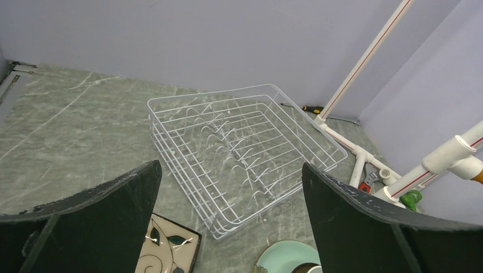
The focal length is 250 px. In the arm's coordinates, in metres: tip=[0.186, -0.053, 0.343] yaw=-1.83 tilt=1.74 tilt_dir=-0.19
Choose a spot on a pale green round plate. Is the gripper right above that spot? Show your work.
Pale green round plate: pixel (289, 253)
Spot straight below the gripper: below the picture
Error right in the picture ≈ 0.231 m
Error up in the picture ≈ 0.118 m
Picture right, in the arm's axes = (cos(yaw), sin(yaw)) = (cos(-1.83), sin(-1.83)) = (-0.256, -0.967)
Picture up, in the arm's axes = (-sin(yaw), cos(yaw)) = (0.967, -0.256)
Move = error right · picture right + error up · picture up = 0.231 · (-0.256, -0.967) + 0.118 · (0.967, -0.256) = (0.055, -0.254) m
Goal = tip + move = (0.186, -0.053) + (0.055, -0.254) = (0.241, -0.307) m
Distance to move = √(0.055² + (-0.254)²) = 0.260 m
Lined up (within 0.02 m)? 0.260 ≥ 0.02, so no
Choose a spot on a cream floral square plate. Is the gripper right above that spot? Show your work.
Cream floral square plate: pixel (168, 254)
Spot straight below the gripper: below the picture
Error right in the picture ≈ 0.002 m
Error up in the picture ≈ 0.071 m
Picture right, in the arm's axes = (cos(yaw), sin(yaw)) = (cos(-1.83), sin(-1.83)) = (-0.256, -0.967)
Picture up, in the arm's axes = (-sin(yaw), cos(yaw)) = (0.967, -0.256)
Move = error right · picture right + error up · picture up = 0.002 · (-0.256, -0.967) + 0.071 · (0.967, -0.256) = (0.068, -0.020) m
Goal = tip + move = (0.186, -0.053) + (0.068, -0.020) = (0.254, -0.073) m
Distance to move = √(0.068² + (-0.020)²) = 0.071 m
Lined up (within 0.02 m)? 0.071 ≥ 0.02, so no
